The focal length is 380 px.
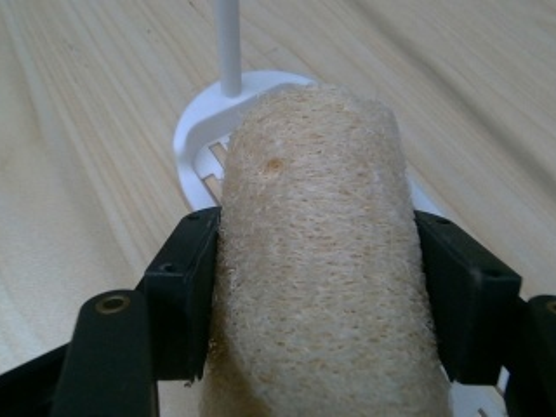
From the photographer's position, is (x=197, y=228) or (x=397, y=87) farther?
(x=397, y=87)

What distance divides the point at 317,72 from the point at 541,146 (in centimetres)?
10.2

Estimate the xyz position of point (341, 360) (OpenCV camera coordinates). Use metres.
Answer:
(0.011, 0.026, 0.064)

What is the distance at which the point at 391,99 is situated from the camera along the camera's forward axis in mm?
167

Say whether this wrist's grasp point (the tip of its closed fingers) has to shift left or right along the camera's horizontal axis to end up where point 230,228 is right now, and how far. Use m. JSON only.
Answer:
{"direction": "left", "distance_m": 0.019}

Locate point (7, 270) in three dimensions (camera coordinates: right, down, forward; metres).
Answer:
(-0.089, 0.020, 0.123)

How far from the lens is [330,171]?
78mm

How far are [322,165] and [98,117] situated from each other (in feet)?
0.373

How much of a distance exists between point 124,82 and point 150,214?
0.211ft

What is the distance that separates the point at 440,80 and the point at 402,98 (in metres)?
0.023

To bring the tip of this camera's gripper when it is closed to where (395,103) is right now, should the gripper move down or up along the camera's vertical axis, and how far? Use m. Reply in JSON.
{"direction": "up", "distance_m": 0.053}

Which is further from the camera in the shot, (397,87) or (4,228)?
(397,87)

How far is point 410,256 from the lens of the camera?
7.8 centimetres

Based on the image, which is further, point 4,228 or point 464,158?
point 464,158

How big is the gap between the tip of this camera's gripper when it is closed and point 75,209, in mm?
84

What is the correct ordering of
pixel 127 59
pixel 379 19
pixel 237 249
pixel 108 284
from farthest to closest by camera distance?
1. pixel 379 19
2. pixel 127 59
3. pixel 108 284
4. pixel 237 249

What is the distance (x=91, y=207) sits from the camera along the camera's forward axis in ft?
0.443

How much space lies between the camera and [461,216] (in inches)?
5.70

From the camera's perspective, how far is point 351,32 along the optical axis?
0.601ft

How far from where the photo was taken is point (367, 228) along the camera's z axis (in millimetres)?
74

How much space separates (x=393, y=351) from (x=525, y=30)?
0.202 metres

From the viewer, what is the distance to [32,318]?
118 mm

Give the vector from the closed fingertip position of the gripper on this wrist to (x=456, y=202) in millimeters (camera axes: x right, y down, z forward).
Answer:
(61, -9, 35)

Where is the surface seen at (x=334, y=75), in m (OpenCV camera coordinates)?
(0.026, -0.060, 0.171)

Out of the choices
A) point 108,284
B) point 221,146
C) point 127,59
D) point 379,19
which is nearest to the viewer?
point 108,284

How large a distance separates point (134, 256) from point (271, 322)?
0.076 metres

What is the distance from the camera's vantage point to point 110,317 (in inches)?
2.41
